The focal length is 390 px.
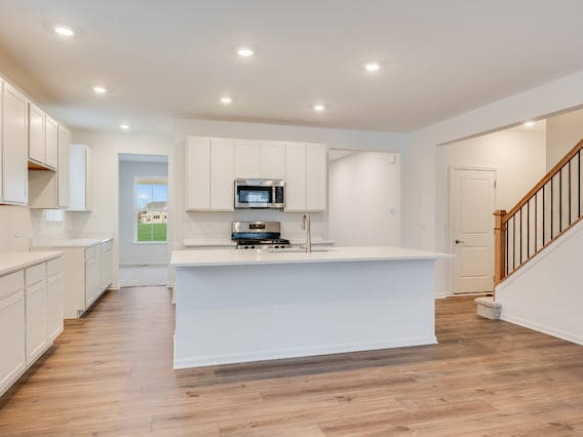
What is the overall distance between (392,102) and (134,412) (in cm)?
399

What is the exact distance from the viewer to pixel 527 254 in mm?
5714

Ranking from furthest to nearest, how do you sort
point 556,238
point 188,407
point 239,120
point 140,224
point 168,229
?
1. point 140,224
2. point 168,229
3. point 239,120
4. point 556,238
5. point 188,407

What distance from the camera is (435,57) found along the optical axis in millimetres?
3315

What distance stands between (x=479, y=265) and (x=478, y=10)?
183 inches

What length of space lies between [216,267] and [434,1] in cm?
244

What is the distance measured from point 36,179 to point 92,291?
5.26 ft

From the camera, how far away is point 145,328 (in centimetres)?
426

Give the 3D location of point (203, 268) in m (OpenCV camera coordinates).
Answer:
(-0.71, 0.40, 3.17)

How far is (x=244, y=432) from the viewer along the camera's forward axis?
86.0 inches

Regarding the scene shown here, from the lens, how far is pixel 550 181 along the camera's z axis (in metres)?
5.03

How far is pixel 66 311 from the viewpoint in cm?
472

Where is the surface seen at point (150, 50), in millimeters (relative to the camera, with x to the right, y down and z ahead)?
(-1162, -1382, 3221)

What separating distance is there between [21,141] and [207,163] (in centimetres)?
216

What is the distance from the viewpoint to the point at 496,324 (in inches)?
176

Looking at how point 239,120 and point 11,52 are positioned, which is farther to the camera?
point 239,120

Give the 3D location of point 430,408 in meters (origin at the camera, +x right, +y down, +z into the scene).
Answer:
(0.88, 1.20, 2.45)

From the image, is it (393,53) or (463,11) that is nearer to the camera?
(463,11)

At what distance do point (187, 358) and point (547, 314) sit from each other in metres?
3.71

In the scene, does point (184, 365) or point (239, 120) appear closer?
point (184, 365)

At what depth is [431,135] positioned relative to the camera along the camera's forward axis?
19.1 ft

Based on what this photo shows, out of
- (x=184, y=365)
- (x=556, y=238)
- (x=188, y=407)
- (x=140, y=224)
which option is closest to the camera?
(x=188, y=407)

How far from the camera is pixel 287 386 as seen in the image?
2779 millimetres
